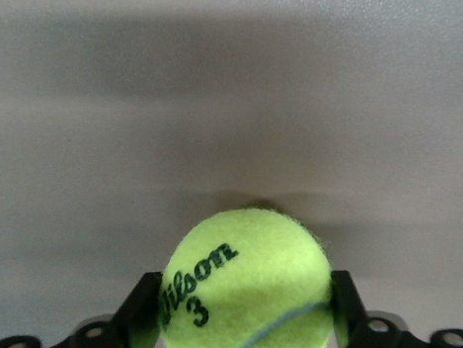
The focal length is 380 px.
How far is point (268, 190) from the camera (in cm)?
16.6
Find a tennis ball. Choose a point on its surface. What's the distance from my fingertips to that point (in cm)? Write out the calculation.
Where the fingertips would meet: at (246, 286), depth ≈ 16.4 cm
Tennis ball: at (246, 315), depth ≈ 12.0 cm
Ahead = object depth - fingertip depth = 12.0 - 16.4 = -4.4 cm
Right of the fingertips ≈ 0.3 cm
Down from the fingertips ≈ -0.7 cm
Total distance = √(ahead² + right² + down²) = √((-4.4)² + 0.3² + (-0.7)²) = 4.5 cm
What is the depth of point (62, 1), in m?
0.144
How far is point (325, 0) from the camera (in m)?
0.141
